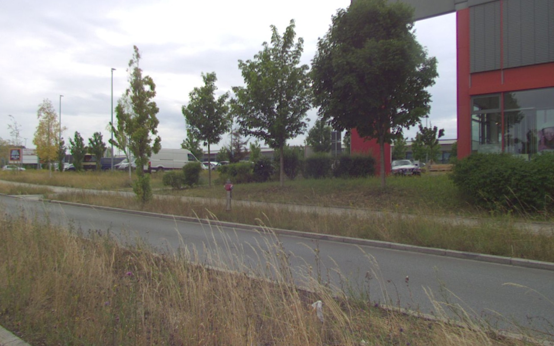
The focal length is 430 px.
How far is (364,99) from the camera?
1642 cm

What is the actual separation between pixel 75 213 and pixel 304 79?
12833 mm

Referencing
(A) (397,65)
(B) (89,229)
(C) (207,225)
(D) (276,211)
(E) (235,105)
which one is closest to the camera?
(B) (89,229)

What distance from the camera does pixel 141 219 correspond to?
43.5 ft

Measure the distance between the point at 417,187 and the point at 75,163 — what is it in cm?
4360

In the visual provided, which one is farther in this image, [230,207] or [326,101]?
[326,101]

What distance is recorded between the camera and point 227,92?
81.1 ft

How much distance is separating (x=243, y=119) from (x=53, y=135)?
2537 cm

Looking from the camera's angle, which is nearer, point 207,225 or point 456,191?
point 207,225

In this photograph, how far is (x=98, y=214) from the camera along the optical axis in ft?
46.1

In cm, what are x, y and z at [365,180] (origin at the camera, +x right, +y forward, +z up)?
(450, 2242, -35)

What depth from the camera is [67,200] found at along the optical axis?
17845mm

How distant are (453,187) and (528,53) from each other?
28.6ft

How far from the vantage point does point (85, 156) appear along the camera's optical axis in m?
51.5

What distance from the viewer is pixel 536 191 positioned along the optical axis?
1324 cm

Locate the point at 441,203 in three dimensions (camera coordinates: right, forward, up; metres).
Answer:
(5.76, 15.56, -1.05)

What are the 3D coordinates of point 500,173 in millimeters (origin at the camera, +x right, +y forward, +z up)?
(6867, 13769, -5)

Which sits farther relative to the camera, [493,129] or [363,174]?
[493,129]

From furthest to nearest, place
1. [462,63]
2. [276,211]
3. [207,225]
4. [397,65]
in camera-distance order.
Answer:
[462,63], [397,65], [276,211], [207,225]

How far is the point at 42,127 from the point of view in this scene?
37.8 meters

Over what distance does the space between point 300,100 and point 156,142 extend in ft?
23.0

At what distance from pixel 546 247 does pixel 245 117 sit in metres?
14.6

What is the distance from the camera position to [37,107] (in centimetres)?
3767
